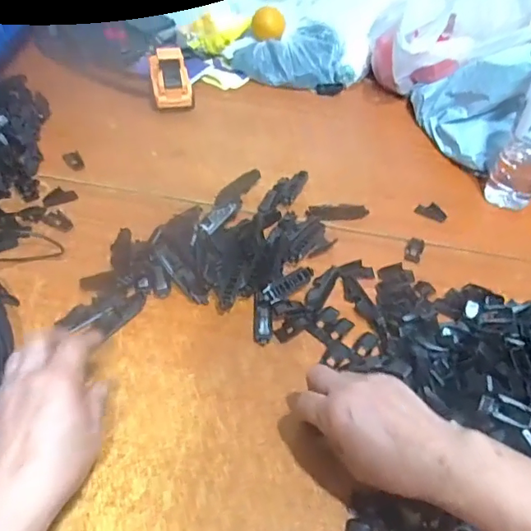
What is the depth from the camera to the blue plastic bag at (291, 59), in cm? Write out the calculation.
Edges: (234, 70), (336, 33)
True size across the line of sight ≈ 19.4 cm
Apparent size = sqrt((336 - 234)^2 + (70 - 33)^2) = 109 px
Focal length ≈ 490 px
Depth = focal length * true size / apparent size = 490 * 19.4 / 109 = 87.2 cm
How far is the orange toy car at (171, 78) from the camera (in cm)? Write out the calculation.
Edges: (165, 47), (175, 108)
True size across the line of sight ≈ 9.8 cm
Apparent size = sqrt((175 - 165)^2 + (108 - 47)^2) = 62 px
Depth = focal length * true size / apparent size = 490 * 9.8 / 62 = 77.5 cm
